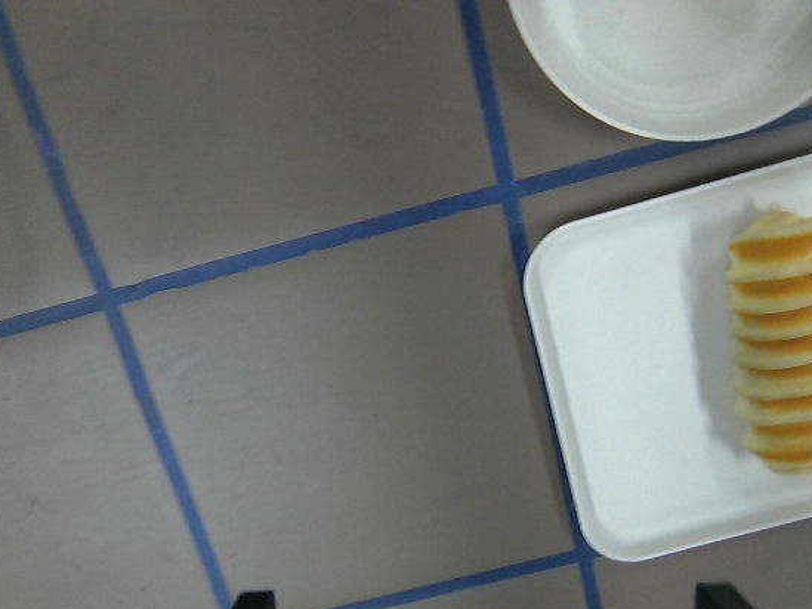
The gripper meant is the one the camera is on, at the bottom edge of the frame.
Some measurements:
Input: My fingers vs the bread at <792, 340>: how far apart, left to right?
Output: right by 17.7 centimeters
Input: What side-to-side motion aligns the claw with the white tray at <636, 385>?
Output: right by 11.1 centimeters
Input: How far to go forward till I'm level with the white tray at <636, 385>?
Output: 25.6 centimeters
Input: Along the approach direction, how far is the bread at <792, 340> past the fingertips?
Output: 20.7 centimeters
